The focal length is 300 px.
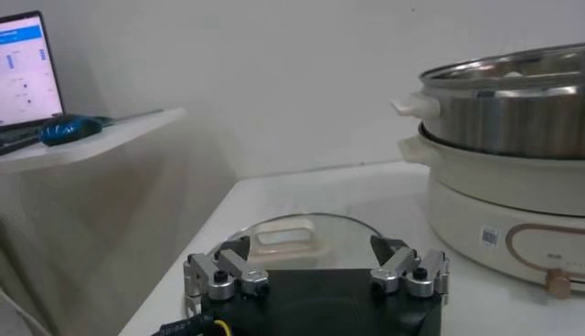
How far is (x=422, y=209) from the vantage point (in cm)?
49.7

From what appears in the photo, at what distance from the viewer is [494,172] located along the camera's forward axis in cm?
29.8

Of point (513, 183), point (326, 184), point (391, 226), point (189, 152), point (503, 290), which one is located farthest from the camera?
point (189, 152)

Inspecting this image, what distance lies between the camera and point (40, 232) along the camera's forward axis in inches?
36.31

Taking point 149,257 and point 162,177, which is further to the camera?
point 149,257

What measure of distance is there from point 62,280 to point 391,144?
3.688 feet

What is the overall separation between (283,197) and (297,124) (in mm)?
192

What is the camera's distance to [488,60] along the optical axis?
1.521ft

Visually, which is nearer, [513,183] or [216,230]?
[513,183]

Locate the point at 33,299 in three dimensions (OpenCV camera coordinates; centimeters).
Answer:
(-91.1, 44.5, 103.5)

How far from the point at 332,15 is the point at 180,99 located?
1.329ft

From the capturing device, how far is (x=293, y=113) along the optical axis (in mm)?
714

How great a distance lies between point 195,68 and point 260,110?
18.2 cm

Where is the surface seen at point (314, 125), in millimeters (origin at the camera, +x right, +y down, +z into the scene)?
(47, -108, 718)

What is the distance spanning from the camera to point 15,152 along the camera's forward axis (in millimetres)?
424

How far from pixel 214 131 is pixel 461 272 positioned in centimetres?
60.6

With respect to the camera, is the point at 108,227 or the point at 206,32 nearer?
the point at 206,32

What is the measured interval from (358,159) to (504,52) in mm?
371

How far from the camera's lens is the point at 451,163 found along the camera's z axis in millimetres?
343

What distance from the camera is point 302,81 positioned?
68.6 cm

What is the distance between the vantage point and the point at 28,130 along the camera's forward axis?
0.594 meters

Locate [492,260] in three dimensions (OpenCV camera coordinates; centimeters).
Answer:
(21.8, 9.9, 32.9)

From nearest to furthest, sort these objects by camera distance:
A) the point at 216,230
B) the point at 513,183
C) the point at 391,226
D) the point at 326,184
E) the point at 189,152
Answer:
the point at 513,183 < the point at 391,226 < the point at 216,230 < the point at 326,184 < the point at 189,152
